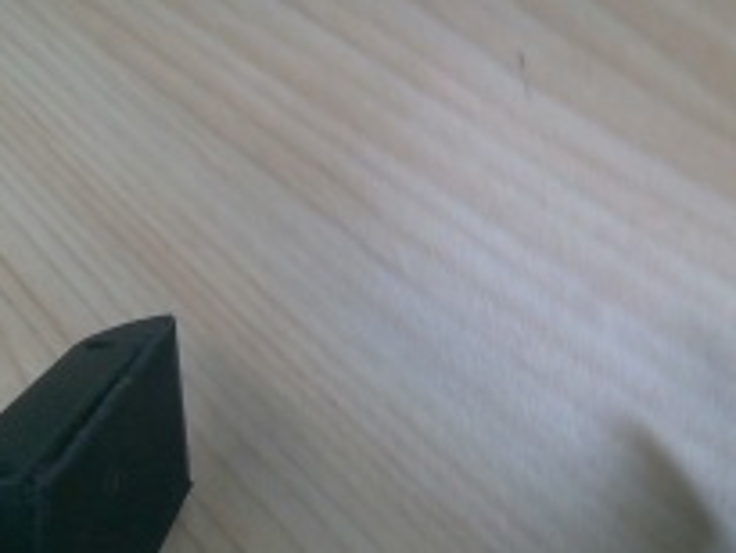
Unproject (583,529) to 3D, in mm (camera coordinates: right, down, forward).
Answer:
(29, 35, 104)

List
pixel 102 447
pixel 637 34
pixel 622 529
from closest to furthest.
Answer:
pixel 102 447
pixel 622 529
pixel 637 34

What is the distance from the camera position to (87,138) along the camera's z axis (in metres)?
0.128

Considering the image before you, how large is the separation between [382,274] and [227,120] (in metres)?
0.038

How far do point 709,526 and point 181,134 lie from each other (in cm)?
10.0

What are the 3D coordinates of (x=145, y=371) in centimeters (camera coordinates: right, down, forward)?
(-2.2, 1.0, 7.9)

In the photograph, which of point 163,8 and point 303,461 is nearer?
point 303,461

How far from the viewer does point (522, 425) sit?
11.0cm

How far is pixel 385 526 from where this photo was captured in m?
0.103

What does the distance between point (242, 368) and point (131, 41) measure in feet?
0.207

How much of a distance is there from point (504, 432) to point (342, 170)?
0.049 metres

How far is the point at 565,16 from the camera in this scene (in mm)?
145

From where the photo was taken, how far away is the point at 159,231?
0.121 meters

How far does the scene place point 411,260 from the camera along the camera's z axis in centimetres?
12.1

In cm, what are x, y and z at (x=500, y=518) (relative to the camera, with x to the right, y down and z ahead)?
(1.8, 3.3, 10.4)

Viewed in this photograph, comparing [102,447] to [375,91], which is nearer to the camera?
[102,447]

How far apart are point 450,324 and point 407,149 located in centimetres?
3.2

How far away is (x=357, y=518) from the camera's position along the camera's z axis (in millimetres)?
103

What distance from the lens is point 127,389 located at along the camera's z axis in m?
0.075

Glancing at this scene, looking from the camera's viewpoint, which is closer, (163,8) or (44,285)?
(44,285)

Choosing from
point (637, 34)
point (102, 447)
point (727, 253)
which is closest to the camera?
point (102, 447)

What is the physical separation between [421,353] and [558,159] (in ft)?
0.140

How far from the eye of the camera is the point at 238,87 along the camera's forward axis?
5.27 inches
